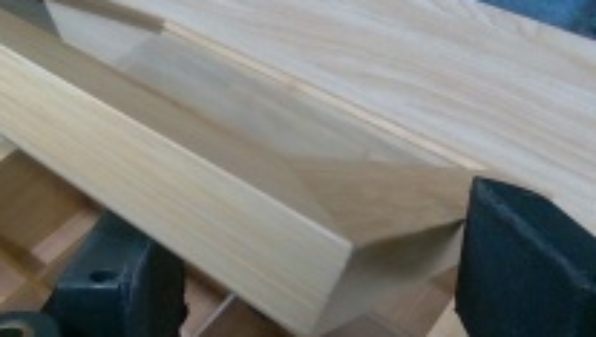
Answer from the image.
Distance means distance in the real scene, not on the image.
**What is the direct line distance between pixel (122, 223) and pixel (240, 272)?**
20 millimeters

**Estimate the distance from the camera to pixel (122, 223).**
87 millimeters

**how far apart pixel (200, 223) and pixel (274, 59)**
395 millimeters

